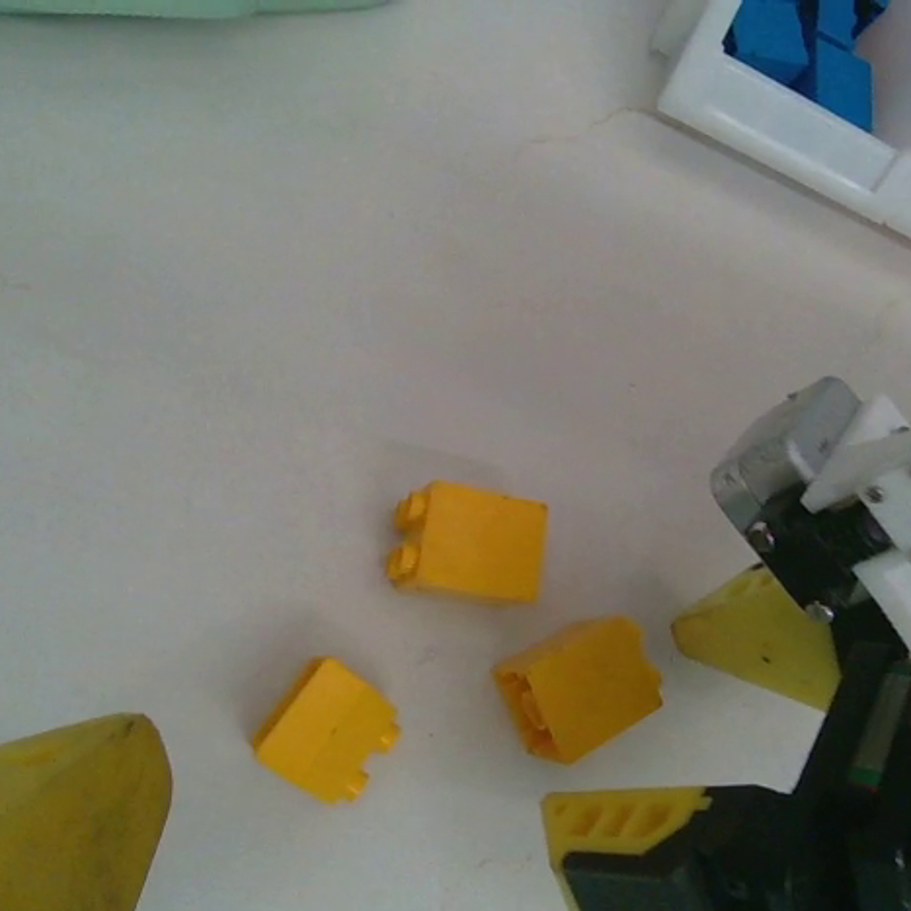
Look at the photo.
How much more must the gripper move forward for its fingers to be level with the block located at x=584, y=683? 11 centimetres
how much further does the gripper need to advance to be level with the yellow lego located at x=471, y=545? 13 centimetres
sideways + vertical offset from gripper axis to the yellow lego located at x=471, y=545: left by 2 centimetres and down by 5 centimetres
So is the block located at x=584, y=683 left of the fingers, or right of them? right
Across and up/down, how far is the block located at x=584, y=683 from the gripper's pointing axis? right by 1 centimetre and down by 9 centimetres
